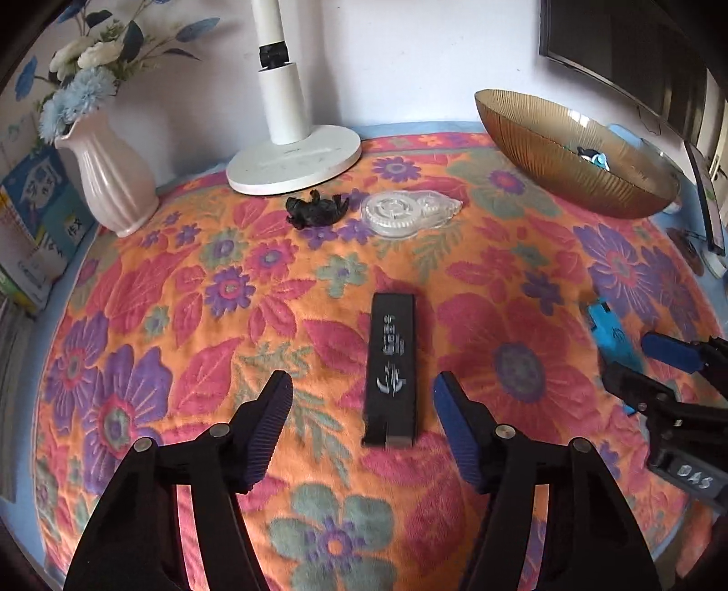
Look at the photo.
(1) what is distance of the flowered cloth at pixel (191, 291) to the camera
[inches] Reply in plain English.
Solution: About 7.2 inches.
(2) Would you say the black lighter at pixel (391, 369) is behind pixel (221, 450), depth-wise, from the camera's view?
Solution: yes
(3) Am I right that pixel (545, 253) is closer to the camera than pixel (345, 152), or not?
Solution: yes
